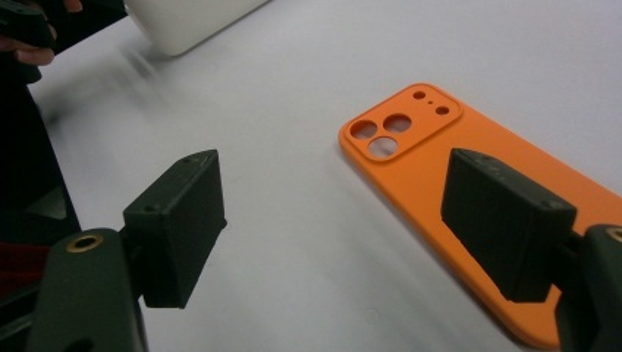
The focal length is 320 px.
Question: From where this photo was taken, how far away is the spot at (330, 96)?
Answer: about 0.246 m

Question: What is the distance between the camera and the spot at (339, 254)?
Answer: about 0.165 m

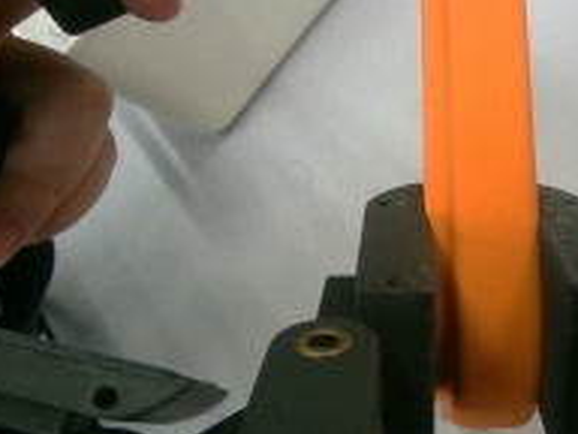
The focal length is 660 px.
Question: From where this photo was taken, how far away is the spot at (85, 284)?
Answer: about 0.400 m

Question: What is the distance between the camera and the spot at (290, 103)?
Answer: about 0.340 m

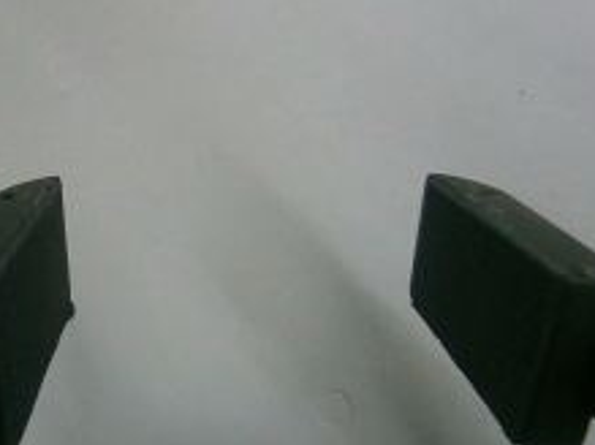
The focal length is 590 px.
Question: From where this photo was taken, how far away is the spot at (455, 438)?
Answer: about 0.126 m

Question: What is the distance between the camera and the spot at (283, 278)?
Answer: about 0.145 m

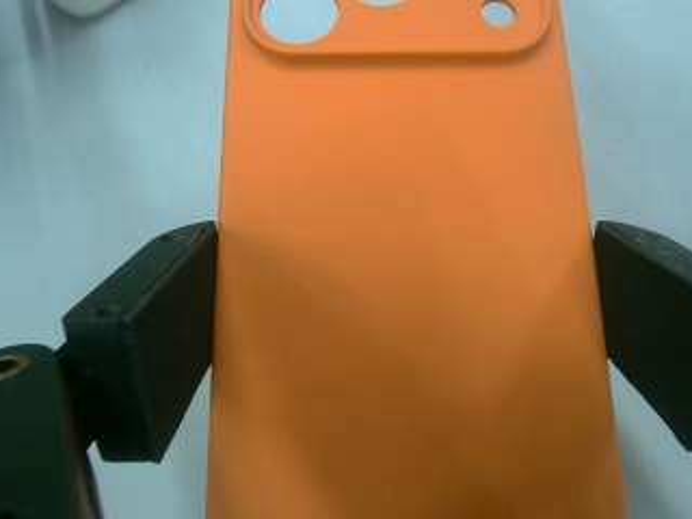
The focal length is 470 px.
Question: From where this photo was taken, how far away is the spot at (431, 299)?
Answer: about 0.082 m

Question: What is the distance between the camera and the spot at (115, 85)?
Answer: about 0.248 m

